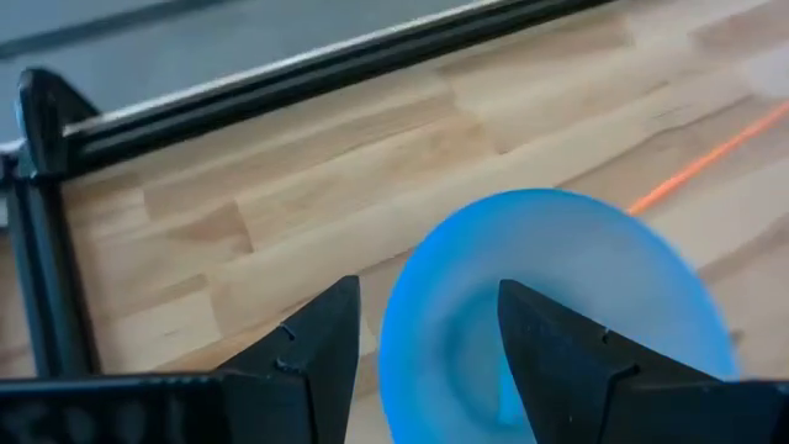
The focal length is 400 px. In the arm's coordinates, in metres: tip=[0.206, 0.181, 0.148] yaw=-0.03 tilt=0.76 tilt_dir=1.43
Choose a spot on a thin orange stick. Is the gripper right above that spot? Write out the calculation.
Thin orange stick: pixel (768, 121)
Where the gripper would land: (391, 350)
Gap right in the image: about 0.299 m
Gap up in the image: about 0.174 m
Image right, in the arm's axes = (cos(yaw), sin(yaw)) = (cos(-0.03), sin(-0.03)) = (1.000, -0.030)
Image up, in the arm's axes = (-sin(yaw), cos(yaw)) = (0.030, 1.000)
Move = gap right * image right + gap up * image up = 0.299 * (1.000, -0.030) + 0.174 * (0.030, 1.000) = (0.304, 0.165) m
Target = tip + move = (0.206, 0.181) + (0.304, 0.165) = (0.510, 0.346) m
Length of the move = sqrt(0.304^2 + 0.165^2) = 0.346 m
Lined up (within 0.02 m)? 0.346 >= 0.02, so no
